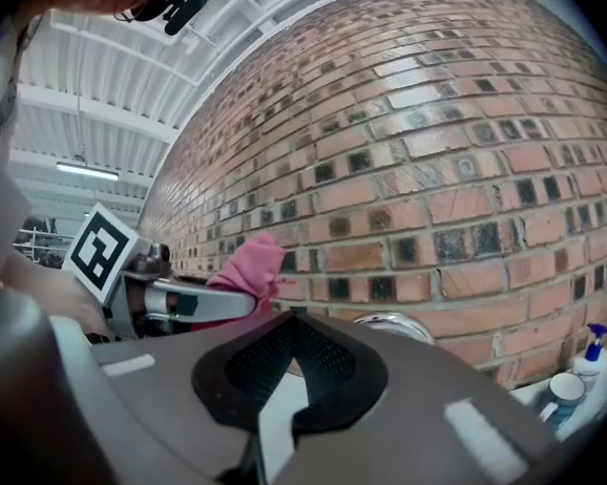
the cloth at x=256, y=262 z distance from camera	16 centimeters.
the faucet at x=397, y=327 depth from viewpoint	17 centimeters.
the point at x=399, y=208 vs the point at x=252, y=236 farther	The point at x=252, y=236.
camera-nearest of the point at x=268, y=193 and the point at x=311, y=289	The point at x=311, y=289.
est. distance the point at x=170, y=212 to the cloth at x=256, y=262	130 centimeters.
Euclidean the point at x=399, y=208–the faucet at x=397, y=327	18 centimeters.
camera depth of the point at x=361, y=248	28 centimeters.
the point at x=170, y=212 observed depth	98 centimeters.
